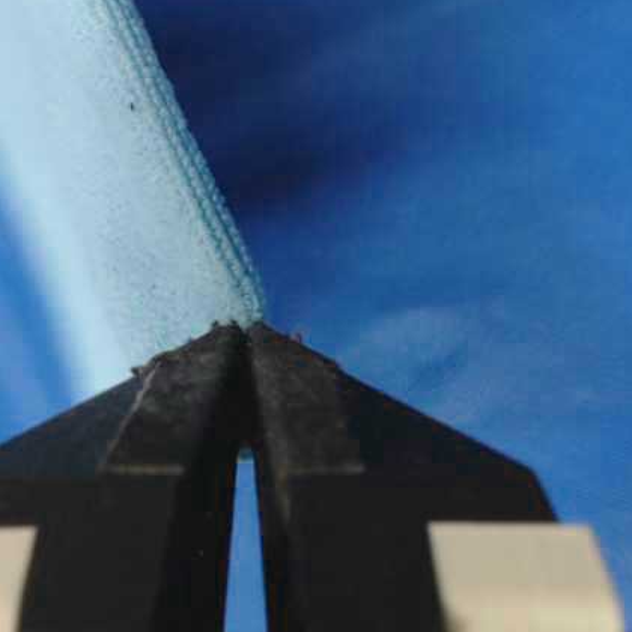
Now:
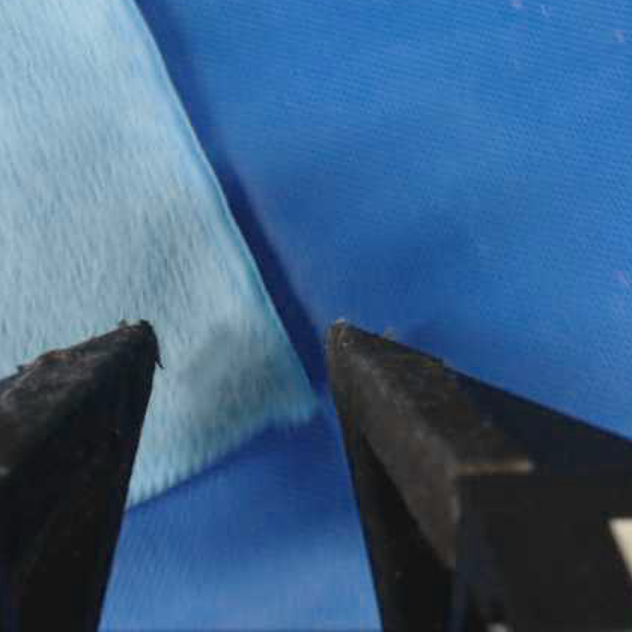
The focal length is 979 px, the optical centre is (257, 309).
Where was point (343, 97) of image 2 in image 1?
out of view
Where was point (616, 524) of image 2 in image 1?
on the gripper
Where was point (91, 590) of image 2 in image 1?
on the gripper
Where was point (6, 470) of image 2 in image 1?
on the gripper
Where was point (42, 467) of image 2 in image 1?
on the gripper
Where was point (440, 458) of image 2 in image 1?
on the gripper
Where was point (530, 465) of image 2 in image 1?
on the gripper
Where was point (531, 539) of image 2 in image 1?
on the gripper
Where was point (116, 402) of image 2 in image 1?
on the gripper
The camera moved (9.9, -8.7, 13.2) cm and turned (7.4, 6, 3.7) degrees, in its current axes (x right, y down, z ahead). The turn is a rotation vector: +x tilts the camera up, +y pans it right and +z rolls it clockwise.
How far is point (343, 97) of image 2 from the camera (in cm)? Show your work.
Match in image 1: out of view, so can't triangulate
Depth: about 18.0 cm
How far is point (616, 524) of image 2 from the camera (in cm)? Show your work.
Match in image 1: it moves with the camera, so can't triangulate
Depth: about 7.9 cm
